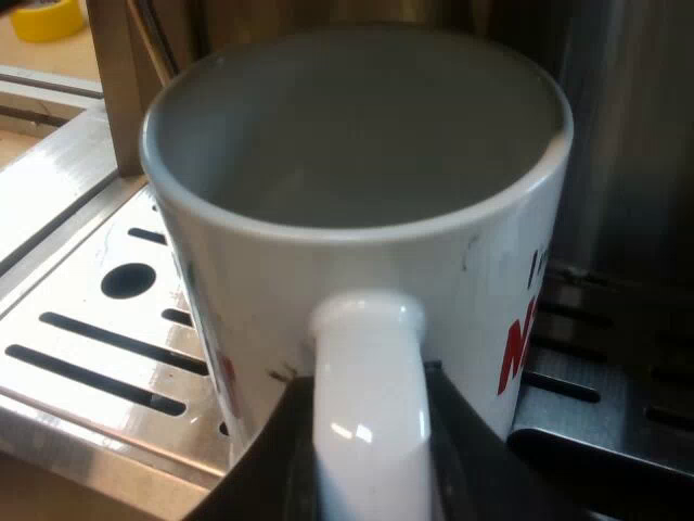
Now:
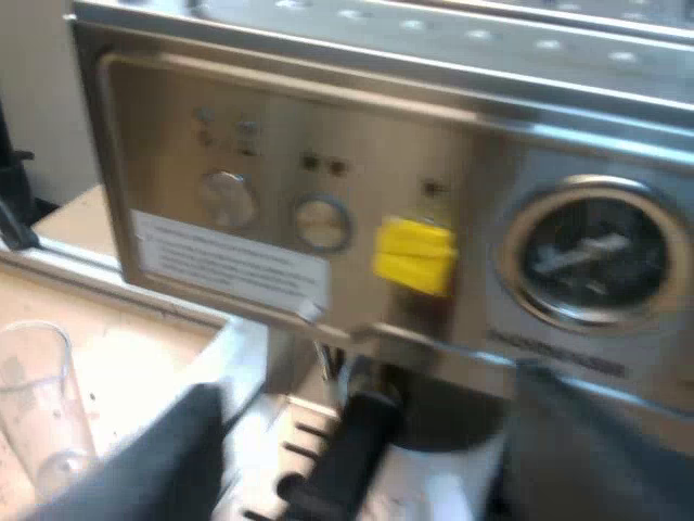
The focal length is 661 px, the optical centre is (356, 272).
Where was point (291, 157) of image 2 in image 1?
out of view
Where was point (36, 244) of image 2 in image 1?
out of view
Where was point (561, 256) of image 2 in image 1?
out of view
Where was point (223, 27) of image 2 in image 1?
out of view
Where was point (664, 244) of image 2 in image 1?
out of view
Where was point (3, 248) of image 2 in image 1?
out of view
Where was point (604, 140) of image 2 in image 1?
out of view
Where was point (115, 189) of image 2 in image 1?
out of view
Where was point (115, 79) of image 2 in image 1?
out of view
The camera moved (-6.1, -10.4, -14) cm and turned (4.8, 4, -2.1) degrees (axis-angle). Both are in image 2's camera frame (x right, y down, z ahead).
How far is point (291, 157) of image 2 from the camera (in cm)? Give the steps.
Match in image 1: out of view, so can't triangulate
Depth by eye ≈ 18.5 cm
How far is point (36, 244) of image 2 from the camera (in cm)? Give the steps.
Match in image 1: out of view, so can't triangulate
Depth by eye ≈ 61.1 cm
